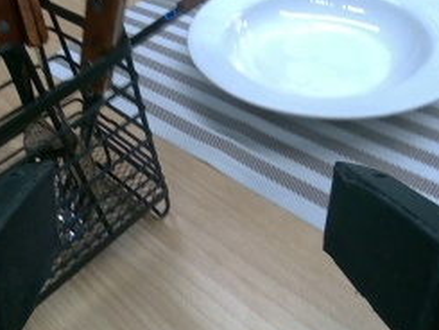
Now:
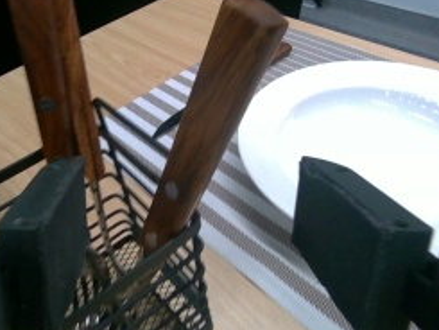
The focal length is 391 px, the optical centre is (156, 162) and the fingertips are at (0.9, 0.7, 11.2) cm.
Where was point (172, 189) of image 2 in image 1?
[97, 1]
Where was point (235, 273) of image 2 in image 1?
[190, 158]
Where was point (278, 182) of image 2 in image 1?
[231, 76]
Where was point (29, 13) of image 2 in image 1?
out of view
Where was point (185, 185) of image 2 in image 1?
out of view
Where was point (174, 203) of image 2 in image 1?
[100, 14]
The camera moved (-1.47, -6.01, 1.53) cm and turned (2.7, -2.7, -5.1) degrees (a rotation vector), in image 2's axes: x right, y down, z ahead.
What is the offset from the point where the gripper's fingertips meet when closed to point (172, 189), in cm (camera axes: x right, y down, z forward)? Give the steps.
Match in image 1: (97, 1)
Lens distortion: small
With the camera's turn undone = (97, 1) rotated by (-2.7, 2.7, 5.1) degrees = (130, 19)
Disparity in y = 19 - 189 = -170 px
Pixels from centre = 19 - 162 = -143 px
Depth = (focal length * move down - pixels from centre * move ahead) / disparity = (391 * (-6.01) - (-143) * 1.53) / (-170) = (-2349.91 - (-218.79)) / (-170) = -2131.12 / (-170) = 12.5 cm
Right of the camera = (x - centre x) * depth / focal length = (172 - 156) * 12.5 / 391 = 0.5 cm
Down from the camera = (y - centre y) * depth / focal length = (189 - 162) * 12.5 / 391 = 0.9 cm
From the fingertips = (right, down, depth) - fingertips = (0.5, 0.9, 12.5) - (0.9, 0.7, 11.2) = (-0.4, 0.2, 1.3) cm
Would closing now pinch that exact spot? maybe
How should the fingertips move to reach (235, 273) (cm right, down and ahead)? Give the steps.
Match in image 1: (190, 158)
Lens distortion: small
With the camera's turn undone = (190, 158) rotated by (-2.7, 2.7, 5.1) degrees = (208, 180)
Disparity in y = 180 - 273 = -93 px
Pixels from centre = 180 - 162 = 18 px
Depth = (focal length * move down - pixels from centre * move ahead) / disparity = (391 * (-6.01) - 18 * 1.53) / (-93) = (-2349.91 - 27.54) / (-93) = -2377.45 / (-93) = 25.6 cm
Right of the camera = (x - centre x) * depth / focal length = (235 - 156) * 25.6 / 391 = 5.2 cm
Down from the camera = (y - centre y) * depth / focal length = (273 - 162) * 25.6 / 391 = 7.3 cm
From the fingertips = (right, down, depth) - fingertips = (5.2, 7.3, 25.6) - (0.9, 0.7, 11.2) = (4.3, 6.6, 14.4) cm
Would closing now pinch that exact spot? no
